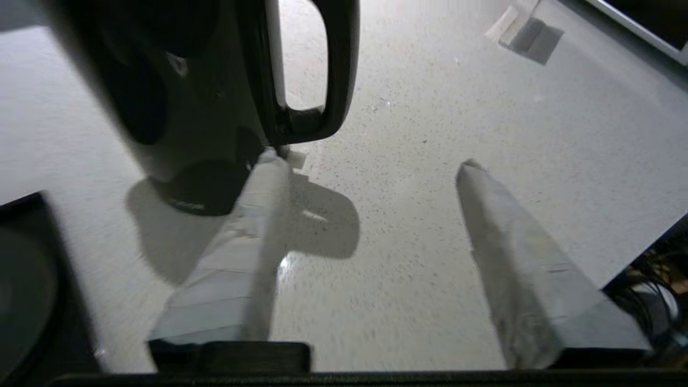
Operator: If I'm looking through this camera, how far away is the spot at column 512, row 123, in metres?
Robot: Approx. 0.405 metres.
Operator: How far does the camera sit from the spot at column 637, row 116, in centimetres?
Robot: Approx. 44.3 centimetres.
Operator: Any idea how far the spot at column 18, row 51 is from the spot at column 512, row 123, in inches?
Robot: Approx. 21.9 inches.
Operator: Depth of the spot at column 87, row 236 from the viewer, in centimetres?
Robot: Approx. 28.5 centimetres.
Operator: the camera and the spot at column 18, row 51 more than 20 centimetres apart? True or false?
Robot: True.
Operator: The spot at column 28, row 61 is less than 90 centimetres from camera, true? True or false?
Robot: True.
